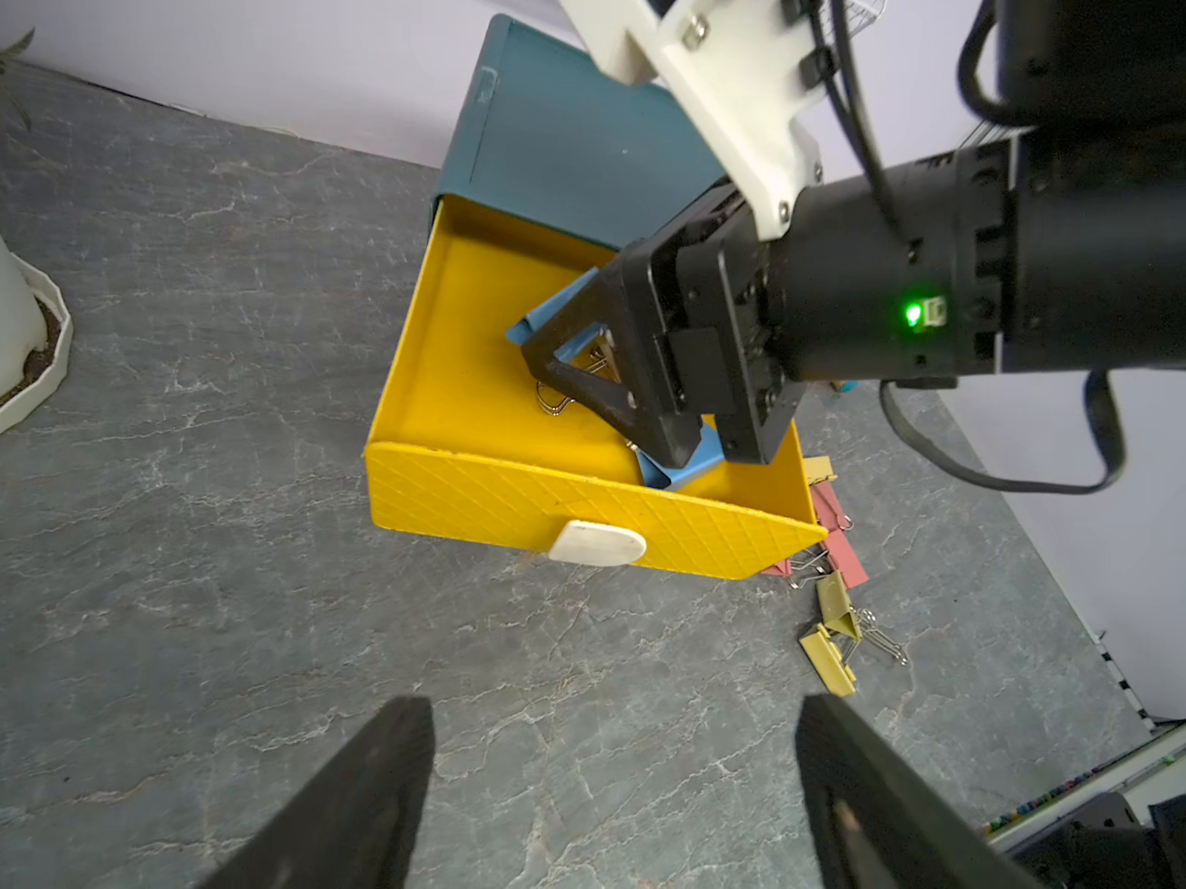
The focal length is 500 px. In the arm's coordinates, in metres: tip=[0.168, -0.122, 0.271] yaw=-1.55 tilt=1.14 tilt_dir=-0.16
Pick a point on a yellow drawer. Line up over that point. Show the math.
Yellow drawer: at (484, 470)
Going straight down, the gripper lands at: (440, 793)
Offset right in the image ≈ -0.025 m (as if seen from straight overhead; perspective puts the point's pixel right of the landing spot)
Offset up in the image ≈ 0.077 m
Image right, in the arm's axes = (cos(yaw), sin(yaw)) = (cos(-1.55), sin(-1.55)) = (0.021, -1.000)
Image up, in the arm's axes = (-sin(yaw), cos(yaw)) = (1.000, 0.021)
Move = offset right × image right + offset up × image up = -0.025 × (0.021, -1.000) + 0.077 × (1.000, 0.021) = (0.076, 0.027) m
New position = tip + move = (0.168, -0.122) + (0.076, 0.027) = (0.244, -0.095) m
Length of the move = √(0.076² + 0.027²) = 0.081 m
Lined up already (within 0.02 m)? 0.081 ≥ 0.02, so no
